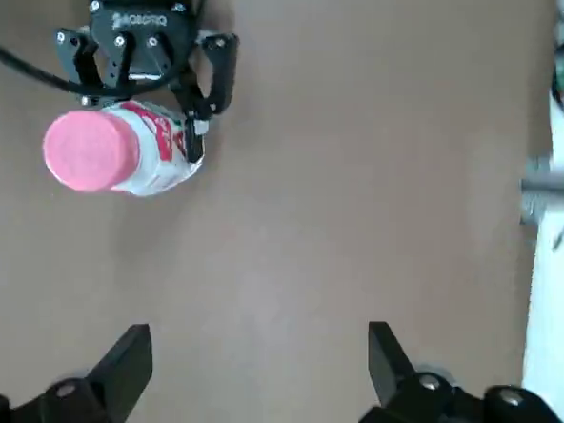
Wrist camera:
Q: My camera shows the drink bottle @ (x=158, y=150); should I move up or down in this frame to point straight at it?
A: up
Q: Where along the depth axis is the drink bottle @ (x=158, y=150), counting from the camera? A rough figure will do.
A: 25 centimeters
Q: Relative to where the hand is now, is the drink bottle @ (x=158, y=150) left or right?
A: left
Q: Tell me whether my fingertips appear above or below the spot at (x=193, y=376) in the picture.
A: above
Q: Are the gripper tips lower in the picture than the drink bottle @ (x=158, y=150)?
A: yes
